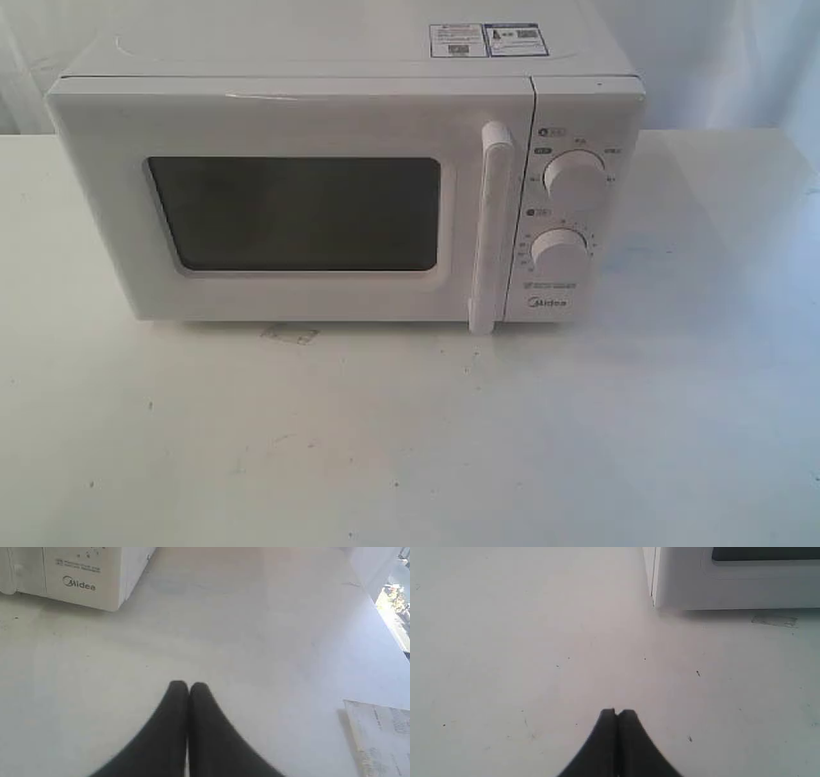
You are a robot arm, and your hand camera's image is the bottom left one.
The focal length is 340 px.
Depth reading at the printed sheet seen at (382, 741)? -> 316 millimeters
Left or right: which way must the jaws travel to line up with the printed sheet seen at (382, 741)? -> right
